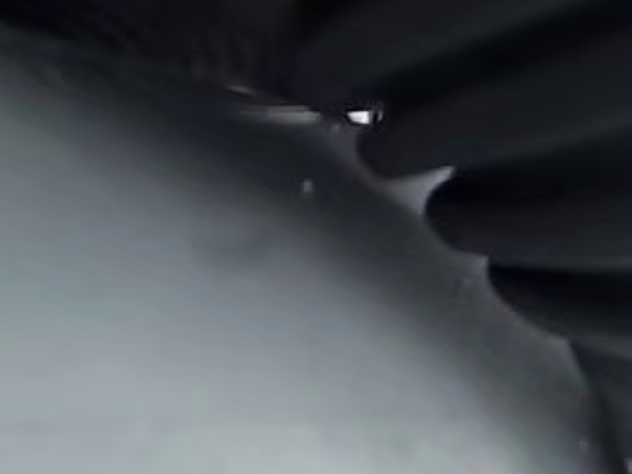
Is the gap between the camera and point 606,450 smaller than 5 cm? No.
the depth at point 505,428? 7.6 cm.
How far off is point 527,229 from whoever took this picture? 6.1 cm.
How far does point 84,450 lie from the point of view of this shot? 5.9 cm.
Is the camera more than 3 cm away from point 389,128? Yes.
